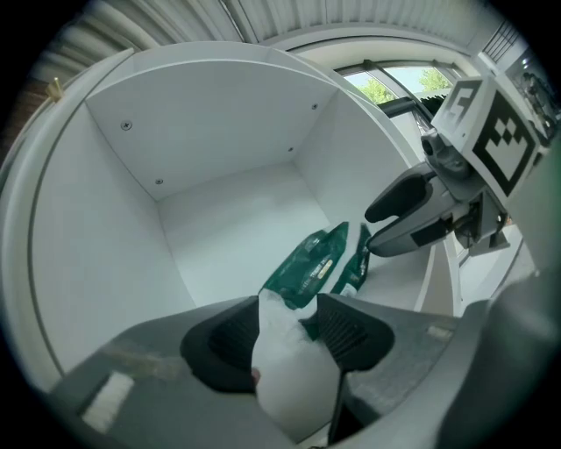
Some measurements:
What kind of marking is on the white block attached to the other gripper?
Black-and-white square marker patterns
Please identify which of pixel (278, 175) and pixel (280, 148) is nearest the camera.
The closer one is pixel (280, 148).
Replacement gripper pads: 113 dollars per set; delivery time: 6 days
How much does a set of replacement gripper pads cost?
A set of replacement gripper pads costs 113 dollars.
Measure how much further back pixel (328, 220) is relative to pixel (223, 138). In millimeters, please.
Pixel (328, 220) sits 169 millimeters further back.
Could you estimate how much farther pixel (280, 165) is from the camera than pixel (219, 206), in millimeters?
88 millimeters.
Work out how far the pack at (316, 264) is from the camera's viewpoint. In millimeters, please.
Roughly 164 millimeters from the viewpoint.
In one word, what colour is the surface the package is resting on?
White
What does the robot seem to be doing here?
It seems to be handling a green and white package inside a white box, with a second gripper close by.
